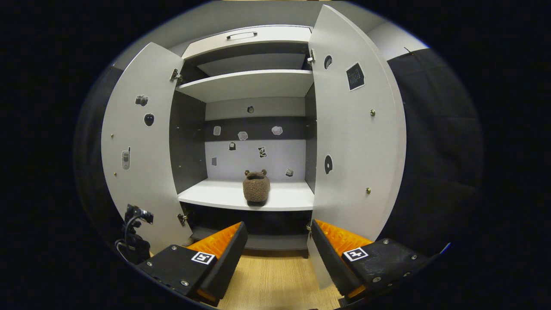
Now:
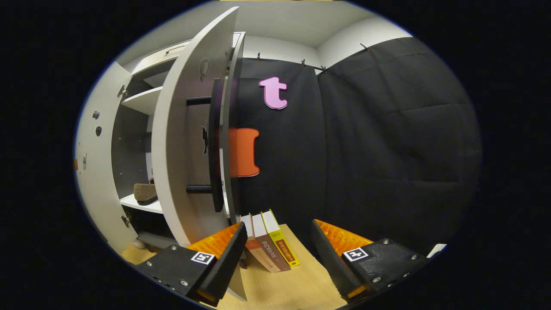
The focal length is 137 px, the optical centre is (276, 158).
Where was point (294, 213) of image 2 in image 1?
hidden
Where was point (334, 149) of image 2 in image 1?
hidden
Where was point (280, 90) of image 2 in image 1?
hidden
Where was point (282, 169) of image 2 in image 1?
hidden
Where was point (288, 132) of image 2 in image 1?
hidden
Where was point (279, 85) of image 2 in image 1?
hidden
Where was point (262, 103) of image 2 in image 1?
hidden
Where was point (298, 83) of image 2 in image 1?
hidden
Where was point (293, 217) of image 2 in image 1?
hidden
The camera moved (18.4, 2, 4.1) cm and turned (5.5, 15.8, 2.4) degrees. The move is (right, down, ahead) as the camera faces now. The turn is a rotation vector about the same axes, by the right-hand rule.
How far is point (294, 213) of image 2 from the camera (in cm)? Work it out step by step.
In image 1: hidden, so can't triangulate
Estimated depth ≈ 92.3 cm
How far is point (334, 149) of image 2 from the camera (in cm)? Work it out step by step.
In image 1: hidden, so can't triangulate
Estimated depth ≈ 92.8 cm
